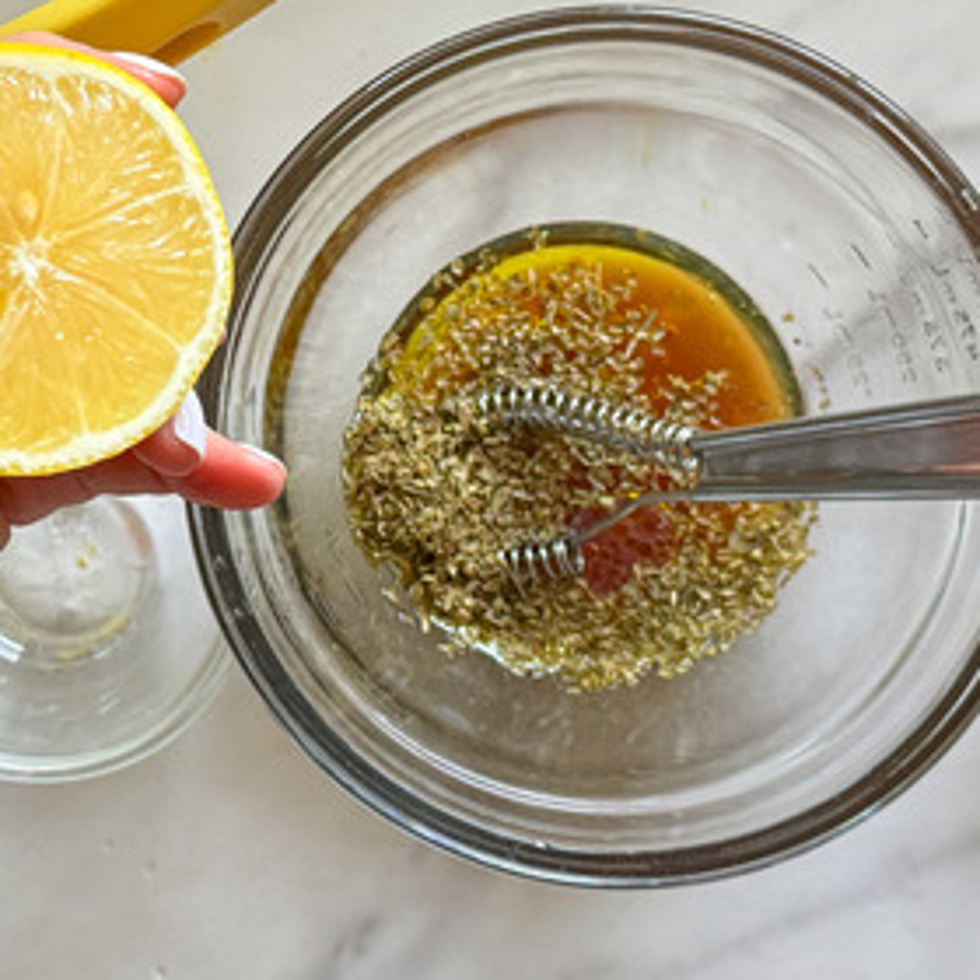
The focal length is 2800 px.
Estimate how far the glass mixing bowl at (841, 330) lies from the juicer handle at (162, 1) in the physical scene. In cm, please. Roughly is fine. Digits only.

17

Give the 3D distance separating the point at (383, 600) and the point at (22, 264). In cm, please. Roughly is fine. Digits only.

14

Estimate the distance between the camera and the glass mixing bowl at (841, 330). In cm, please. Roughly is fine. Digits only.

58

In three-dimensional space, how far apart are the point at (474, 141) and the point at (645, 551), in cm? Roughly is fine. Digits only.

9

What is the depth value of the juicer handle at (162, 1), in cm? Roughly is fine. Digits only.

50

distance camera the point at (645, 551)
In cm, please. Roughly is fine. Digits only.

56

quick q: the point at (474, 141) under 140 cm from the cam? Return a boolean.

True

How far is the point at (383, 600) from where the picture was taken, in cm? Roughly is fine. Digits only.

57

